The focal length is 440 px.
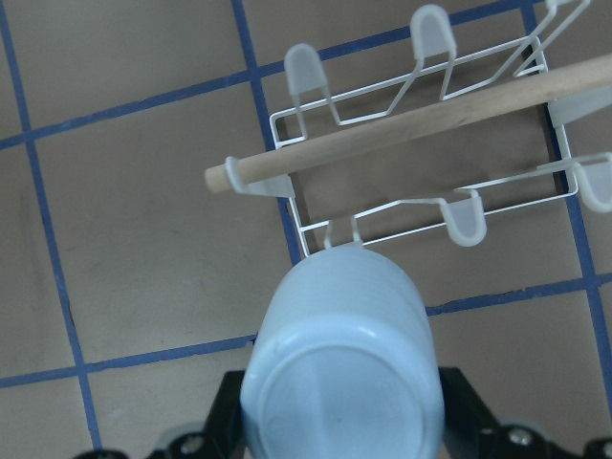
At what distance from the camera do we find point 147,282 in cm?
42.5

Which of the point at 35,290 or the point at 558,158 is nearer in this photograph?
the point at 558,158

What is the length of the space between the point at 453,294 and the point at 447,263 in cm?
2.7

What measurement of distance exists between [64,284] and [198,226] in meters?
0.15

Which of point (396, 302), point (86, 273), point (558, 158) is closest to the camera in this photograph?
point (396, 302)

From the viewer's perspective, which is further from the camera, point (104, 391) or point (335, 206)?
point (104, 391)

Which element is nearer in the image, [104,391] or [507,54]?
[507,54]

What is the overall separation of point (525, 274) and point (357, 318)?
295mm

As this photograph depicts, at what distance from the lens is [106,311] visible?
433 mm

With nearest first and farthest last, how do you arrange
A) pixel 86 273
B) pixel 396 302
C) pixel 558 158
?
pixel 396 302
pixel 558 158
pixel 86 273

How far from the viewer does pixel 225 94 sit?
1.326ft

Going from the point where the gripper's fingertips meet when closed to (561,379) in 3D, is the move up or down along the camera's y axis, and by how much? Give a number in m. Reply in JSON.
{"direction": "down", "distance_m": 0.068}

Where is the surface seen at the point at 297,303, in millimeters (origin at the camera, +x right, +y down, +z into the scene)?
(-4, 25, 143)

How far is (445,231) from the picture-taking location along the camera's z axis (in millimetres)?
379

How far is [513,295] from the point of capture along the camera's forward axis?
37.3 centimetres

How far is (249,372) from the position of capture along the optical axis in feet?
0.43

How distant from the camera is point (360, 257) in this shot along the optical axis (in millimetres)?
176

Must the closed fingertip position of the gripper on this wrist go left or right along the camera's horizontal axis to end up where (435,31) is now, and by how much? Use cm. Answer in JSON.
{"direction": "right", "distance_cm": 5.1}

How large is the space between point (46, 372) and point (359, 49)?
437mm

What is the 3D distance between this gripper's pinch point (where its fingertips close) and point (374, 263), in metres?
0.05

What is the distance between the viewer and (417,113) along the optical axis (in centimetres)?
21.3

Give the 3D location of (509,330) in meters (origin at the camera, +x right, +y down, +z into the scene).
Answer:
(0.168, 0.088, 0.375)

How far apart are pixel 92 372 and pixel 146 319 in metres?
0.08

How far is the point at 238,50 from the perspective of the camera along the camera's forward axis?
0.40 m

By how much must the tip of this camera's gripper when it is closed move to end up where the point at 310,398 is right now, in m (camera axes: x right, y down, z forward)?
(-0.011, -0.011, -0.034)

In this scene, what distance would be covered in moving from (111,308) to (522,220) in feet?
1.27

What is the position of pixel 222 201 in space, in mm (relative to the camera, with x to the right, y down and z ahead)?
(-83, -23, 409)
